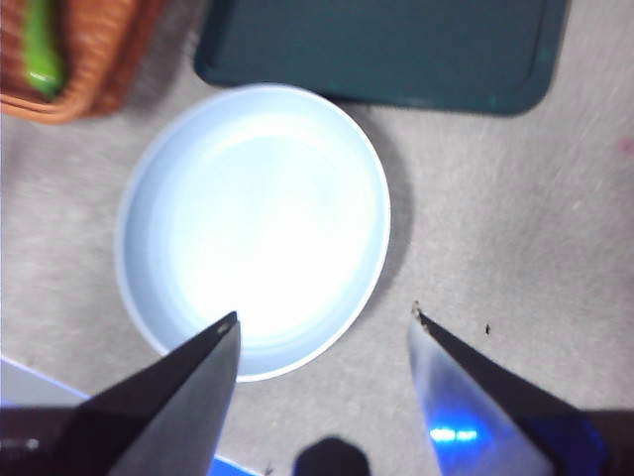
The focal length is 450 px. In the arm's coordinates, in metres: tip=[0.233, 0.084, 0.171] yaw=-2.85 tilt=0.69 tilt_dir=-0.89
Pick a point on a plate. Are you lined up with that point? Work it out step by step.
Plate: at (254, 213)
Where the gripper would land if it went straight down: (402, 352)
Error right in the picture ≈ -0.104 m
Error up in the picture ≈ 0.097 m
Picture right, in the arm's axes = (cos(yaw), sin(yaw)) = (cos(-2.85), sin(-2.85)) = (-0.958, -0.287)
Picture up, in the arm's axes = (-sin(yaw), cos(yaw)) = (0.287, -0.958)
Move = error right × picture right + error up × picture up = -0.104 × (-0.958, -0.287) + 0.097 × (0.287, -0.958) = (0.127, -0.063) m
Target = tip + move = (0.233, 0.084) + (0.127, -0.063) = (0.360, 0.021) m
Distance to move = √(0.127² + (-0.063)²) = 0.142 m
Lined up (within 0.02 m)? 0.142 ≥ 0.02, so no
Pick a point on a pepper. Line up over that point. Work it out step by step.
Pepper: at (45, 71)
Where the gripper would land if it went straight down: (402, 352)
Error right in the picture ≈ -0.270 m
Error up in the picture ≈ 0.213 m
Picture right, in the arm's axes = (cos(yaw), sin(yaw)) = (cos(-2.85), sin(-2.85)) = (-0.958, -0.287)
Picture up, in the arm's axes = (-sin(yaw), cos(yaw)) = (0.287, -0.958)
Move = error right × picture right + error up × picture up = -0.270 × (-0.958, -0.287) + 0.213 × (0.287, -0.958) = (0.320, -0.127) m
Target = tip + move = (0.233, 0.084) + (0.320, -0.127) = (0.553, -0.043) m
Distance to move = √(0.320² + (-0.127)²) = 0.344 m
Lined up before moving (within 0.02 m)? 0.344 ≥ 0.02, so no
